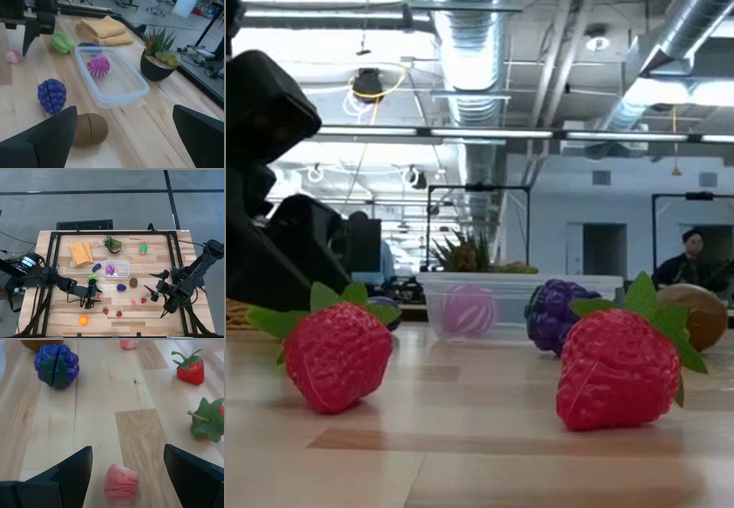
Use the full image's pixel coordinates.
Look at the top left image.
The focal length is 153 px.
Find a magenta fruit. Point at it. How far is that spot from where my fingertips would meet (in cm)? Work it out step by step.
Where the fingertips would meet: at (126, 110), depth ≈ 10.9 cm
Magenta fruit: at (98, 66), depth ≈ 35.3 cm
Forward = object depth − fingertip depth = 35.3 − 10.9 = 24.4 cm
Right of the fingertips ≈ -4.0 cm
Down from the fingertips ≈ -6.2 cm
Total distance = √(forward² + right² + down²) = √(24.4² + (-4.0)² + (-6.2)²) = 25.5 cm
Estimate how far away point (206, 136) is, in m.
0.074
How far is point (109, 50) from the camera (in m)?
0.399
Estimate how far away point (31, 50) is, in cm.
39.2
